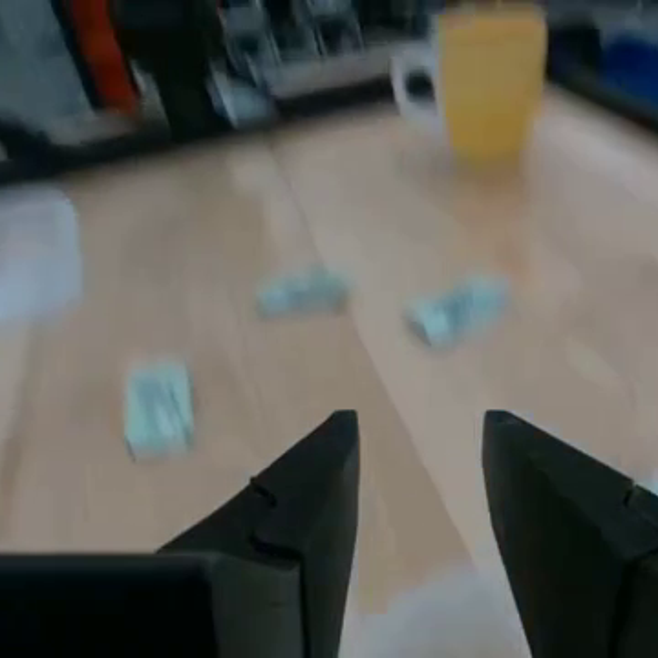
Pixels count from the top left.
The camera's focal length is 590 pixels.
1. From the wrist camera, does the pale green packet seen at <161, 423> show up left or right of the gripper? Tell me briefly.
Left!
2. Is the gap between the fingertips and the orange-yellow mug smaller than 200 mm?
No.
3. Is the gripper going to be short of the pale green packet seen at <161, 423> even after moving 88 mm in the direction it points?
Yes.
